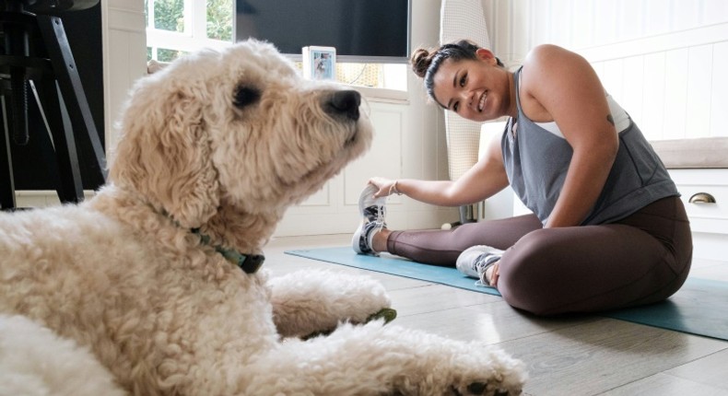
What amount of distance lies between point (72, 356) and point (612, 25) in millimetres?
4447

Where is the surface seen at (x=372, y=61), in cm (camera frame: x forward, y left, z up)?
(425, -7, 102)

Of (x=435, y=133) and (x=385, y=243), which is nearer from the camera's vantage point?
(x=385, y=243)

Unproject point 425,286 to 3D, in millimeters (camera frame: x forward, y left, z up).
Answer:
(2164, -234, -339)

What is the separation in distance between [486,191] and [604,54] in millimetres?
2351

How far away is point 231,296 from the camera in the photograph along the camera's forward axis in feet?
3.19

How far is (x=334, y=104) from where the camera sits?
103cm

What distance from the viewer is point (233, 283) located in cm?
99

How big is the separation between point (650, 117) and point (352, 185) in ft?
7.33

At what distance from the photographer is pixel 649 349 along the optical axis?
52.7 inches

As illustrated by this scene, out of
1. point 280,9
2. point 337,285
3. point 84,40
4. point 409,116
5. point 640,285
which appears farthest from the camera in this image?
point 409,116

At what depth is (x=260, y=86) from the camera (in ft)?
3.50

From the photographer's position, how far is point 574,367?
120 cm

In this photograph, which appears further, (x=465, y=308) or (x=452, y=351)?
(x=465, y=308)

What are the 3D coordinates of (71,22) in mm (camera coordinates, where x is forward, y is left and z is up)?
(2861, 1475, 885)

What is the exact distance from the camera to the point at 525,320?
1619mm

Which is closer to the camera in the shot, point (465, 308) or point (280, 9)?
point (465, 308)

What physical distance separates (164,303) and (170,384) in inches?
5.2

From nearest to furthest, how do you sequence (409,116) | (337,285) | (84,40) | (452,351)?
(452,351), (337,285), (84,40), (409,116)

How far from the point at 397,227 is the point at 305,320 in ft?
11.6

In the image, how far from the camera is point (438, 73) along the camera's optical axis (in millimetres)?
2197

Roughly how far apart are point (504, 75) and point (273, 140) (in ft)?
4.50

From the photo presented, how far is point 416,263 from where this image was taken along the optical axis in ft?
9.05
